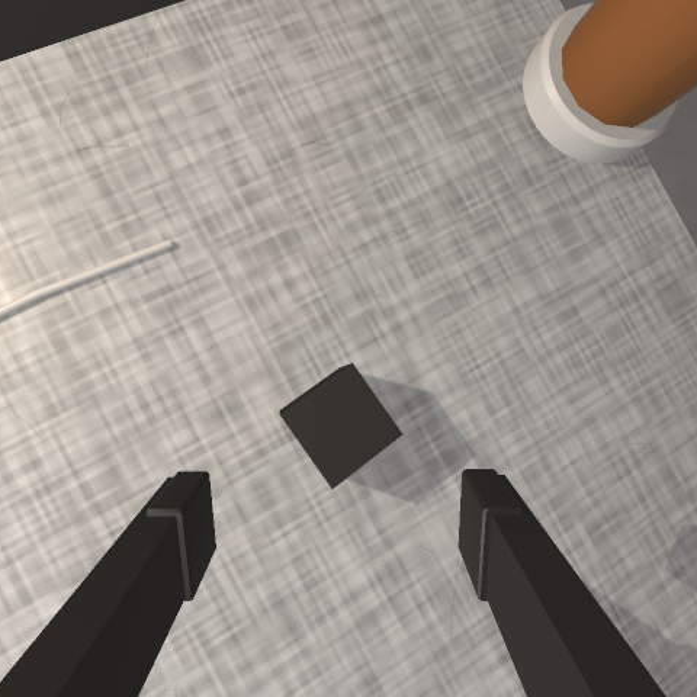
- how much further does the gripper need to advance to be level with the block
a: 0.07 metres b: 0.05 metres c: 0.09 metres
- a
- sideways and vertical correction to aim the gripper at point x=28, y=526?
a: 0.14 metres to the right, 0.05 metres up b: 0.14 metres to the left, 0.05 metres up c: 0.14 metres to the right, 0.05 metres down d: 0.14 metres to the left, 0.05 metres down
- d
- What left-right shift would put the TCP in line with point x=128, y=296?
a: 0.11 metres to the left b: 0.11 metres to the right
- a
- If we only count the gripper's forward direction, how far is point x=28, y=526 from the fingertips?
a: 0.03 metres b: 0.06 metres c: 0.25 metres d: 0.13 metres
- b
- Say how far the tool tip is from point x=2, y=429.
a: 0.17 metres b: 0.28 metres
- a
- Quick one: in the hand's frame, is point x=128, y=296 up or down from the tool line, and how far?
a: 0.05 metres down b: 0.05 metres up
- b
